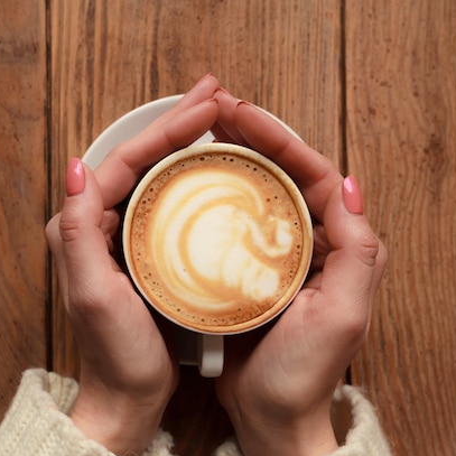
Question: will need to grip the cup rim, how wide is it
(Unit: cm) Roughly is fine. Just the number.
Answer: 9

